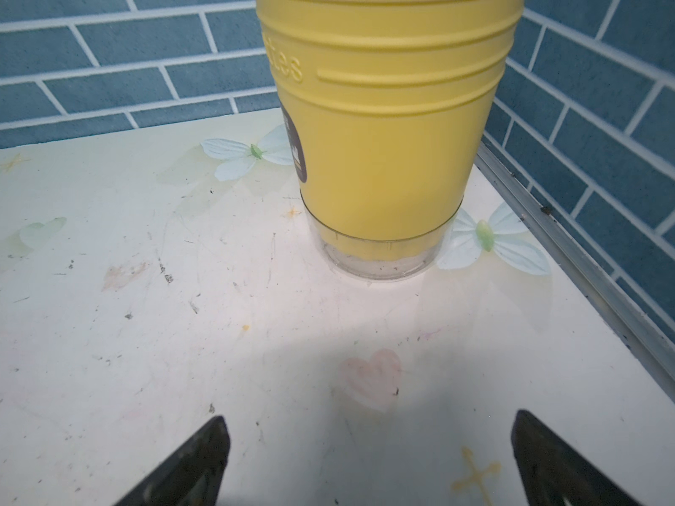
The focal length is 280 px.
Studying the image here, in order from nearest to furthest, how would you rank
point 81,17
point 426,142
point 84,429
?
point 426,142 < point 84,429 < point 81,17

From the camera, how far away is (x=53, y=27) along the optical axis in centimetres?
31.9

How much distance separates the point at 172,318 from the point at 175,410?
0.187ft

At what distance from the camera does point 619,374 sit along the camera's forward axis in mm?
148

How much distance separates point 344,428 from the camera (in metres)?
0.15

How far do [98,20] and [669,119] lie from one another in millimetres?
503

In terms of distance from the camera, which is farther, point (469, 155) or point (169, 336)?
point (169, 336)

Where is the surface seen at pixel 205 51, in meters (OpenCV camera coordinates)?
(-0.146, -0.211, 0.341)

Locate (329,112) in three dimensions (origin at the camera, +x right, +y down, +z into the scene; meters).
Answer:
(-0.003, -0.053, 0.117)

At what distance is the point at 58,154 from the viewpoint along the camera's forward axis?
0.34 m

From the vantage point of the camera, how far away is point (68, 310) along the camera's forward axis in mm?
208

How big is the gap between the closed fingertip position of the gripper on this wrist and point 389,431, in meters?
0.06

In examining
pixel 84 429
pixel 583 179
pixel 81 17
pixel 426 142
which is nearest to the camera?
pixel 426 142

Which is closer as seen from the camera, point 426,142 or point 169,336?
point 426,142

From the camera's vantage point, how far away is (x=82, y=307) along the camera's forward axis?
20.8 centimetres

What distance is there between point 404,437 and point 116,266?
231 millimetres

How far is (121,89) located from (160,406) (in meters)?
0.35

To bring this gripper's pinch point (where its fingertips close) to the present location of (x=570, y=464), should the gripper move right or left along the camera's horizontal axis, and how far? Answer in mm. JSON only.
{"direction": "right", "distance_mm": 48}

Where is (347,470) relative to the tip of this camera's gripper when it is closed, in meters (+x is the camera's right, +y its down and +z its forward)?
(-0.004, 0.045, 0.042)

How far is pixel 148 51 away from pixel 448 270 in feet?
1.26

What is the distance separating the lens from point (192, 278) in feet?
0.71

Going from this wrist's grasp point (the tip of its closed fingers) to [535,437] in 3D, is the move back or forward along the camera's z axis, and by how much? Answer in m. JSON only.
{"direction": "back", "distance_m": 0.019}

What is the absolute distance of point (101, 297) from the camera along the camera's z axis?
8.33 inches

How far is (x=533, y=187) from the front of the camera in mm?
306

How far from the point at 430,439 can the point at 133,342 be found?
184 mm

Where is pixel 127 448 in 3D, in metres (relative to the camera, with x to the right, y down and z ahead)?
(-0.106, 0.093, 0.152)

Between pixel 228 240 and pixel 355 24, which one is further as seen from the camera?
pixel 228 240
